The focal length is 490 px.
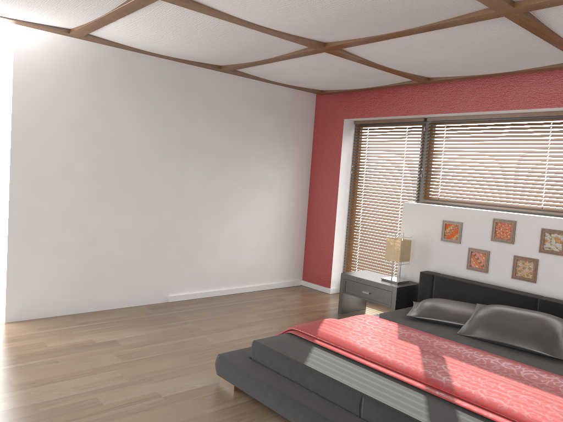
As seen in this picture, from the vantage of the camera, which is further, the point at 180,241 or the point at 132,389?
the point at 180,241

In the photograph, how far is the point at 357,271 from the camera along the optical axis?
17.0 feet

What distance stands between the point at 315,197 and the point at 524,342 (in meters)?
3.24

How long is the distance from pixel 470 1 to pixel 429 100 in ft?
7.73

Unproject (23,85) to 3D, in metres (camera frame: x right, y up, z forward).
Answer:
(-2.10, 1.02, 3.97)

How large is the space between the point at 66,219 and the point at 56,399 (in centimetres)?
188

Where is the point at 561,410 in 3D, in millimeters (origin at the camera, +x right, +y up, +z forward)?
(1338, -954, 2334)

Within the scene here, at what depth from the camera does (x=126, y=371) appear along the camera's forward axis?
3268 mm

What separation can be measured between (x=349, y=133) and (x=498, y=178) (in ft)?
6.18

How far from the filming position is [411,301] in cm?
471

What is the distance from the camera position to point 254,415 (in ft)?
9.18

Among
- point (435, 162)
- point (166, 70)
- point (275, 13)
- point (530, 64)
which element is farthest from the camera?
point (435, 162)

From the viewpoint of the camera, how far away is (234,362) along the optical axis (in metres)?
3.08

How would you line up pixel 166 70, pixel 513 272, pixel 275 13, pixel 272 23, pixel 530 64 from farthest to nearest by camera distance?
pixel 166 70, pixel 513 272, pixel 530 64, pixel 272 23, pixel 275 13

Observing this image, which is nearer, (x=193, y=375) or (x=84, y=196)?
(x=193, y=375)

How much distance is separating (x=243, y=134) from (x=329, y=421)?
3623 millimetres

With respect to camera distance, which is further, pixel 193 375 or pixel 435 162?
pixel 435 162

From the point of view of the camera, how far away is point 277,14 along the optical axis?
9.49 ft

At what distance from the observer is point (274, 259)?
5935mm

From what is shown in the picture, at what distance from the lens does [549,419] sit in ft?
7.32

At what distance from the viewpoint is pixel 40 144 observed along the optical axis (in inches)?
161

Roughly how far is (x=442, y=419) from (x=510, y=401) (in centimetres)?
40

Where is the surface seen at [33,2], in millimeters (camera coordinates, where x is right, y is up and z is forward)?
(-1512, 1271, 2969)
